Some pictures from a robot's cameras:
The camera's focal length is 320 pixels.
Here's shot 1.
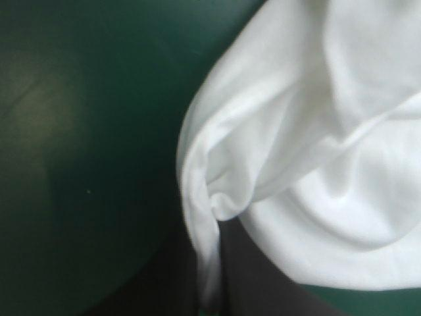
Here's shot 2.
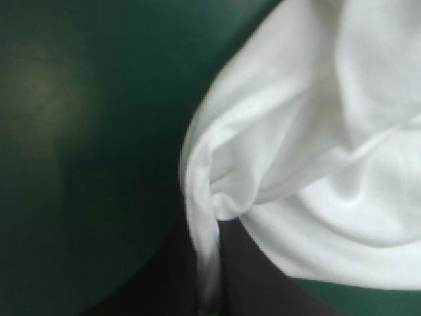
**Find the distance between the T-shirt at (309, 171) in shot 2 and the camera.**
around 12.5cm

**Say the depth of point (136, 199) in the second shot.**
around 12.9cm

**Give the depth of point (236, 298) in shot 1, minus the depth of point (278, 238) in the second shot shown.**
-7.1cm

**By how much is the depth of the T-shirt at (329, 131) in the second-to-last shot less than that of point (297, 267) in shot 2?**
2.5cm

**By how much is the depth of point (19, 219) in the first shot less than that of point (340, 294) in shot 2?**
3.8cm

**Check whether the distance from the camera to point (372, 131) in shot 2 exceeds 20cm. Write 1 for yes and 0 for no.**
0

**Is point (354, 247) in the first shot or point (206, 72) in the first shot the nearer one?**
point (206, 72) in the first shot

